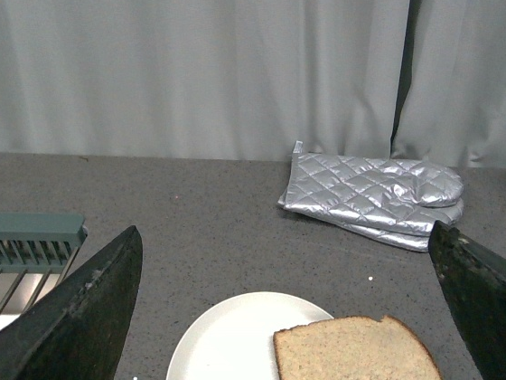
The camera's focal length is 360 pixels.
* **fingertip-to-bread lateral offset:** Right 0.09 m.
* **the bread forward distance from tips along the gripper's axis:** 0.12 m.
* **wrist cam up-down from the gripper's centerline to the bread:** Down 0.24 m.
